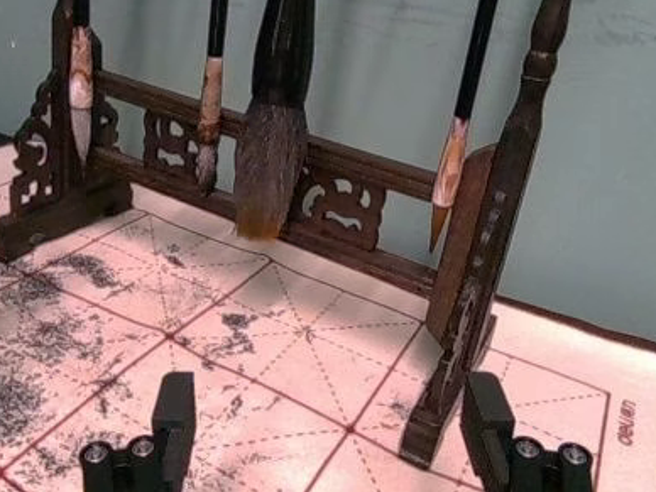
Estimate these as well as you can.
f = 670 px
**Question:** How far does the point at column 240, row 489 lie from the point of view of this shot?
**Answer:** Around 26.3 centimetres.

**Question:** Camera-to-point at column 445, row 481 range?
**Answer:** Somewhere near 28.2 centimetres.

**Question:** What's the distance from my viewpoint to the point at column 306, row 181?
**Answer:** The camera is 31.7 centimetres from the point at column 306, row 181.

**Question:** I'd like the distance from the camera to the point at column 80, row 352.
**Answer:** It's roughly 31.5 centimetres from the lens.

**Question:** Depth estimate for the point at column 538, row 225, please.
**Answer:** Somewhere near 39.3 centimetres.

